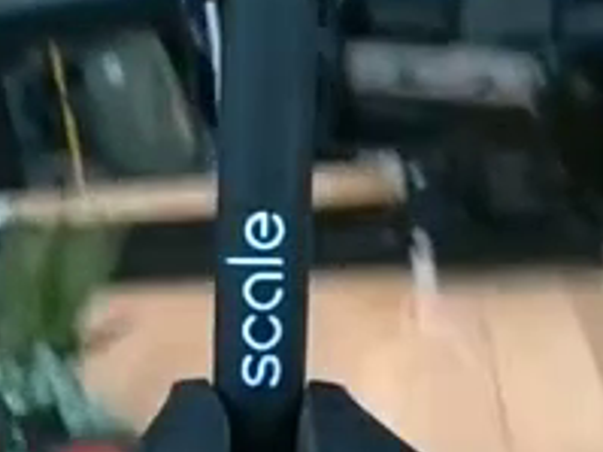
**Question:** Who is nearer to the camera, the surface at column 213, row 389 or the surface at column 556, row 362?
**Answer:** surface at column 213, row 389

**Question:** Guess how far the surface at column 74, row 268 is from the lens. (in cm) Digits only.
**Answer:** 42.7

**Question:** closer one? the surface at column 495, row 104 / the surface at column 577, row 313
**Answer:** surface at column 495, row 104

**Question:** Please estimate how far the surface at column 431, row 323 lies from the surface at column 274, row 426. (in cm) Digits only.
**Answer:** 44.3

**Question:** The surface at column 274, row 426 vs the surface at column 431, row 323: is the first one farther from the camera?
**Answer:** no

**Question:** How far would I have to move to get from the surface at column 213, row 389 to the surface at column 495, row 104 in a straight line, in cm? Digits only.
**Answer:** 18.5

